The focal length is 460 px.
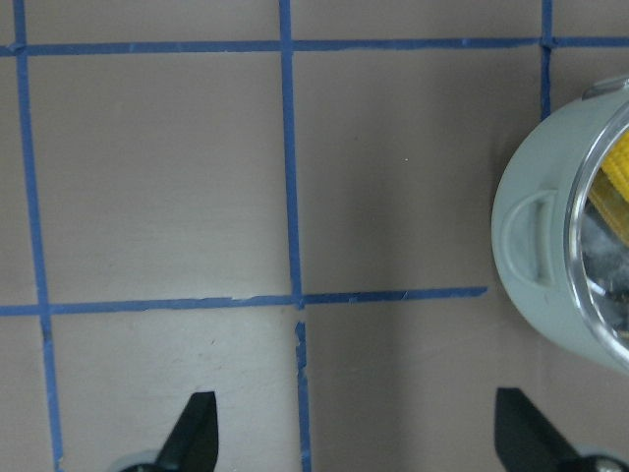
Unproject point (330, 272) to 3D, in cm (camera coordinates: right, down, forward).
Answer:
(1.3, 3.4, 43.8)

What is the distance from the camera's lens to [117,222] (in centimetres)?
42.7

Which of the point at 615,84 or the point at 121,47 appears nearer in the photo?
the point at 615,84

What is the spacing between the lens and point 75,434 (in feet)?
1.436

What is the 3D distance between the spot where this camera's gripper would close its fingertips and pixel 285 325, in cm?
28.4

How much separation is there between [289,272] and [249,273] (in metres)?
0.038

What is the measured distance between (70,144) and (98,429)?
272 mm

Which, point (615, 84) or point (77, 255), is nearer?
point (615, 84)

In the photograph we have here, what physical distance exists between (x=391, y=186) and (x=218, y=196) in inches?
6.47

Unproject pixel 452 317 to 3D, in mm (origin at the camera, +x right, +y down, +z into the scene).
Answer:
(132, 77, 445)

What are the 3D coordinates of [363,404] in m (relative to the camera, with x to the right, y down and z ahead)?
(0.045, 0.164, 0.447)

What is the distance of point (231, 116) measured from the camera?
0.425 metres

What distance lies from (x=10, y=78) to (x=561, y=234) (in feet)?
1.581

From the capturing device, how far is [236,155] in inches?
16.83

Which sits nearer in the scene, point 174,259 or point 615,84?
point 615,84

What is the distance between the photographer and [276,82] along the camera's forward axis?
425mm

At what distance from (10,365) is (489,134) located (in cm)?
50.7

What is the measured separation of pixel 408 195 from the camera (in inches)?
17.18

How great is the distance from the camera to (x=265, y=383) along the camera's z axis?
1.450ft

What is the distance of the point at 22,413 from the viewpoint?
0.434m

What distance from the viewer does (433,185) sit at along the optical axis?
0.437m

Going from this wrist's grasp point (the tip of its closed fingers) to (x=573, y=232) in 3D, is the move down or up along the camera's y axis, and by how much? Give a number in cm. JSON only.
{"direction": "up", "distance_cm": 6.1}

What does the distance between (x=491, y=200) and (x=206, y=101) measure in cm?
28.6

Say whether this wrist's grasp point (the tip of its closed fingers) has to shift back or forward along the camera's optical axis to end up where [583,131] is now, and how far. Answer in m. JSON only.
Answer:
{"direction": "forward", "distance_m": 0.162}

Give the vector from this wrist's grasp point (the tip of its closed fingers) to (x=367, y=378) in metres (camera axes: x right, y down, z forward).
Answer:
(0.036, 0.080, 0.286)
